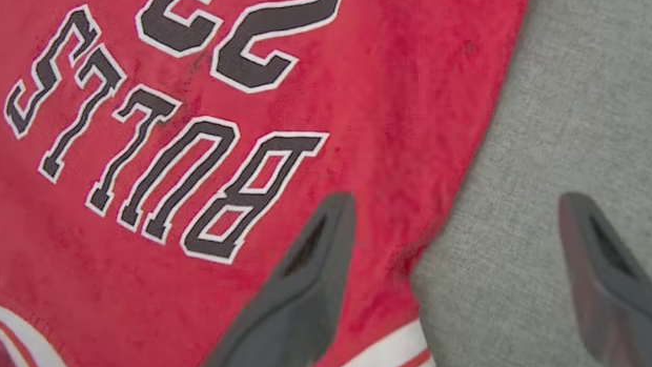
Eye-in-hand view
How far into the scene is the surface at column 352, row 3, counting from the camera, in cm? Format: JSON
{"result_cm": 23.7}
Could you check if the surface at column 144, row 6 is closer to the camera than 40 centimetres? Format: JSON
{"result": true}
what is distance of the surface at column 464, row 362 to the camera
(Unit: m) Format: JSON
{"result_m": 0.188}
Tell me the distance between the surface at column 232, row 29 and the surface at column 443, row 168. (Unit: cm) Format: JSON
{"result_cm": 12.3}
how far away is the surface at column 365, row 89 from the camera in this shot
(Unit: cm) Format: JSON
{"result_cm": 22.3}
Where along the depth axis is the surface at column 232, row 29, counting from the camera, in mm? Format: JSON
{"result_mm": 256}
